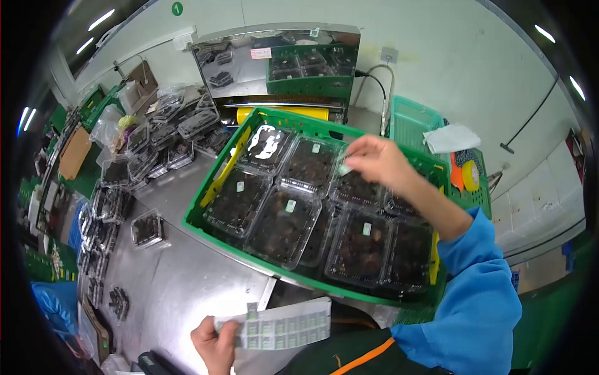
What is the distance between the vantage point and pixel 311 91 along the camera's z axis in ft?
2.214

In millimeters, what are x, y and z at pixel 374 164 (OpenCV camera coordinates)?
(101, -31, 273)

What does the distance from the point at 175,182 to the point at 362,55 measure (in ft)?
3.110

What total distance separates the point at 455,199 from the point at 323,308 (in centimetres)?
70.7

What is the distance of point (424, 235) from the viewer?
0.402 metres

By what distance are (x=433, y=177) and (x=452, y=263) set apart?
13.20 inches

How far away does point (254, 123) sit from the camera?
0.561 metres

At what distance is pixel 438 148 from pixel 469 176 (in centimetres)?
23.0

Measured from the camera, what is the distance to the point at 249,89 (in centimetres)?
94.2

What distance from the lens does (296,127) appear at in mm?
562

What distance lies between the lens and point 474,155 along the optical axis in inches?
26.40

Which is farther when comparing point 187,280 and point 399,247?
point 187,280

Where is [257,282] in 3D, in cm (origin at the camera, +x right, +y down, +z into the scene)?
(-14.9, 29.0, 50.7)

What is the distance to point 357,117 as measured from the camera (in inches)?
36.54

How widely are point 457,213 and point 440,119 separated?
27.93 inches

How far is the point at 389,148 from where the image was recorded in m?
0.268

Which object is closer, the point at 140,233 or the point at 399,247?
the point at 399,247

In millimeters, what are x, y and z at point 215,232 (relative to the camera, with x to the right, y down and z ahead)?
(-234, 119, 440)

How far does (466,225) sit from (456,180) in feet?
1.757

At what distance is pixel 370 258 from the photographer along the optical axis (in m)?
0.382
